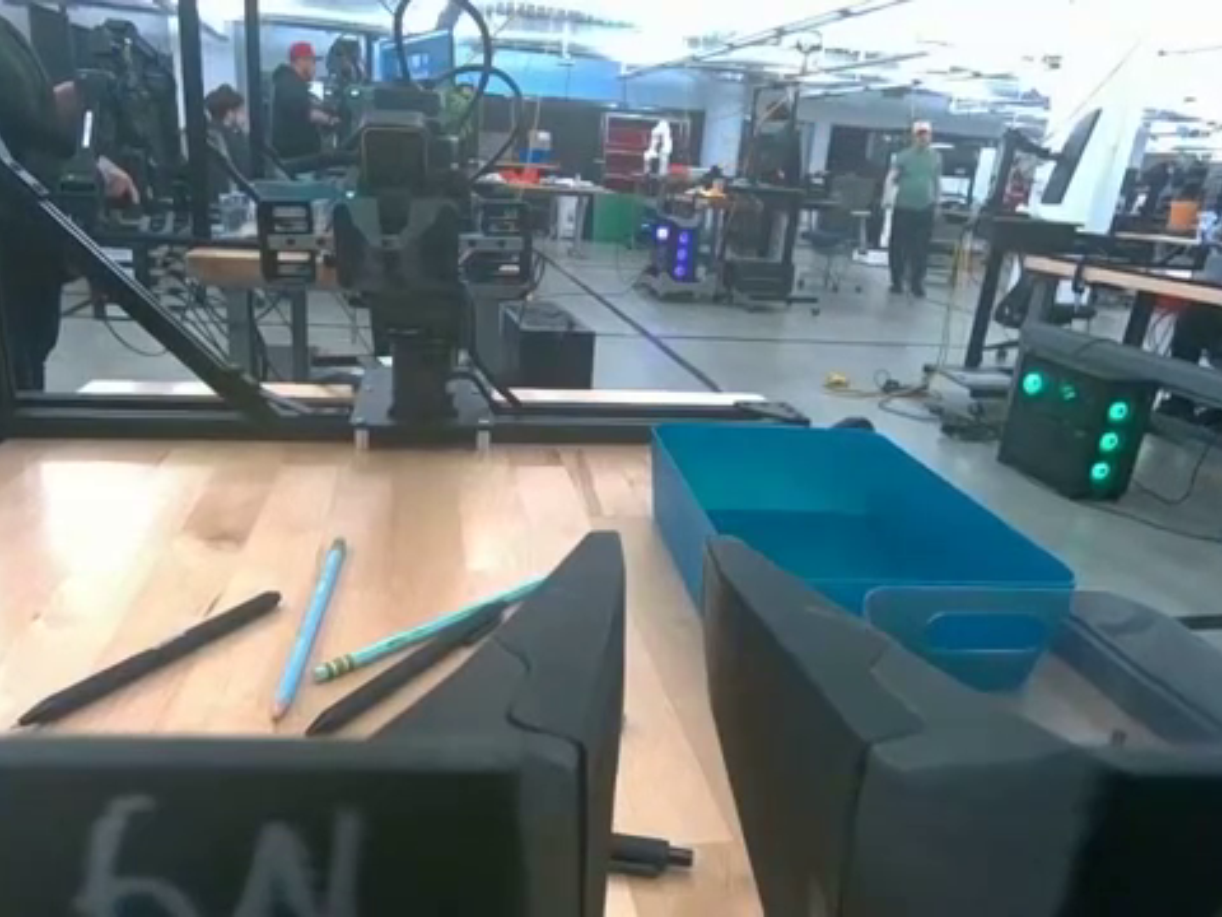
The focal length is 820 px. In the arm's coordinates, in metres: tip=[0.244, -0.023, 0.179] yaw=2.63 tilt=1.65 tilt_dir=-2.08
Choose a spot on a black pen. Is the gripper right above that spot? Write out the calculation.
Black pen: at (220, 625)
Going straight down, the gripper lands: below the picture
Gap right in the picture ≈ -0.191 m
Gap up in the picture ≈ 0.294 m
Picture right, in the arm's axes = (cos(yaw), sin(yaw)) = (cos(2.63), sin(2.63)) = (-0.872, 0.490)
Picture up, in the arm's axes = (-sin(yaw), cos(yaw)) = (-0.490, -0.872)
Move = gap right × picture right + gap up × picture up = -0.191 × (-0.872, 0.490) + 0.294 × (-0.490, -0.872) = (0.022, -0.350) m
Goal = tip + move = (0.244, -0.023) + (0.022, -0.350) = (0.266, -0.373) m
Length of the move = √(0.022² + (-0.350)²) = 0.351 m
Lined up (within 0.02 m)? 0.351 ≥ 0.02, so no
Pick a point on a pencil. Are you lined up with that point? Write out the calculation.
Pencil: at (408, 638)
Going straight down, the gripper lands: below the picture
Gap right in the picture ≈ -0.090 m
Gap up in the picture ≈ 0.298 m
Picture right, in the arm's axes = (cos(yaw), sin(yaw)) = (cos(2.63), sin(2.63)) = (-0.872, 0.490)
Picture up, in the arm's axes = (-sin(yaw), cos(yaw)) = (-0.490, -0.872)
Move = gap right × picture right + gap up × picture up = -0.090 × (-0.872, 0.490) + 0.298 × (-0.490, -0.872) = (-0.068, -0.304) m
Goal = tip + move = (0.244, -0.023) + (-0.068, -0.304) = (0.176, -0.327) m
Length of the move = √((-0.068)² + (-0.304)²) = 0.312 m
Lined up (within 0.02 m)? 0.312 ≥ 0.02, so no
